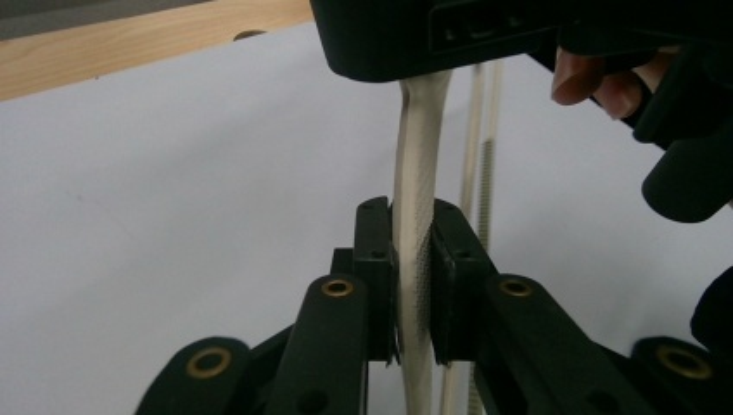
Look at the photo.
Looking through the camera, the point at (x=185, y=294) is about 7.9 in away.
Looking through the camera, the point at (x=189, y=341) is about 7.4 in away.
Looking through the camera, the point at (x=225, y=280) is about 8.2 in away.
Looking through the camera, the point at (x=405, y=325) is about 3.4 in away.
Looking through the camera, the point at (x=367, y=208) is about 4.3 in away.
Looking through the camera, the point at (x=481, y=339) is about 2.9 in away.
The direct distance between the point at (x=185, y=294) and the point at (x=189, y=341) works out to 1.0 in.
The point at (x=405, y=325) and the point at (x=481, y=339) sit about 0.7 in from each other.
